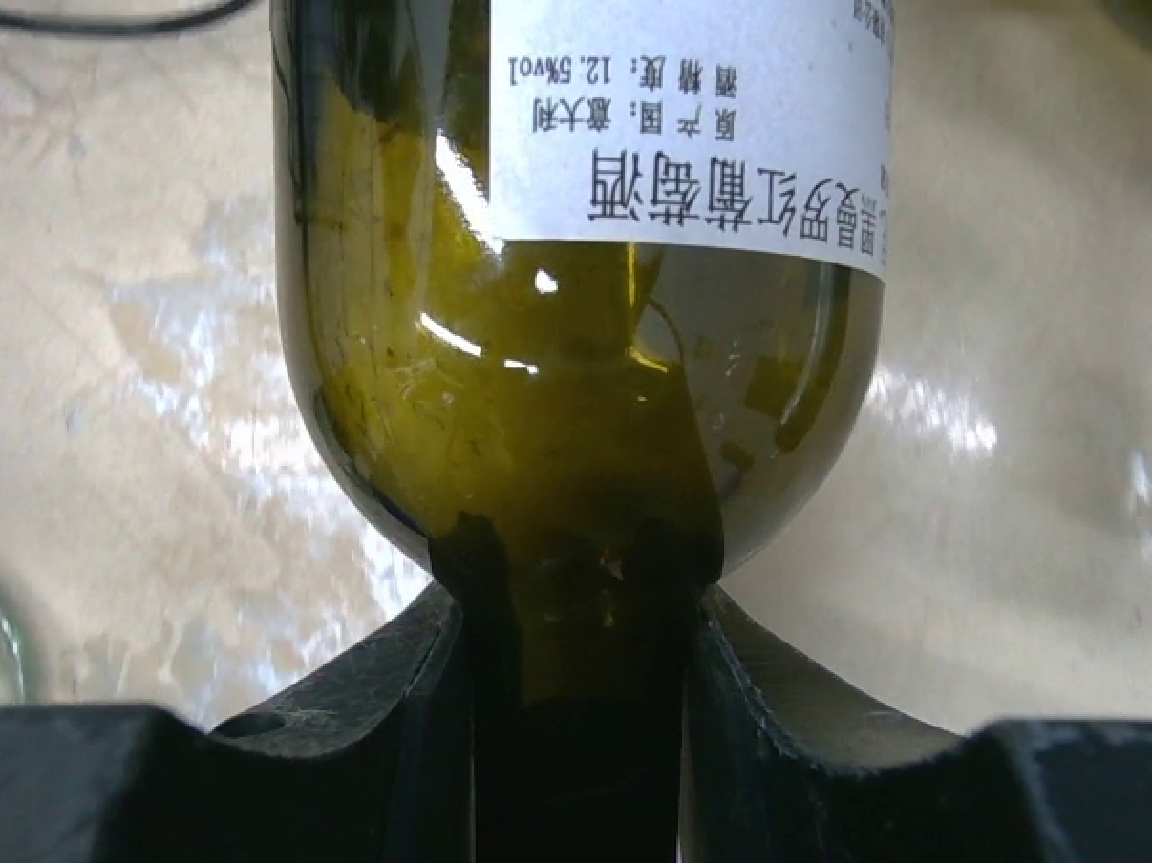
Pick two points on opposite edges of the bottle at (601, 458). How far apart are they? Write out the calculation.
True span ≈ 6.5 cm
Edge pixels: (327, 458), (835, 458)
Span in the image = 835 − 327 = 508 px
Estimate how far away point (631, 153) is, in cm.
8.5
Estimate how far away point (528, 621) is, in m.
0.102
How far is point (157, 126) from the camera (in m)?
0.173
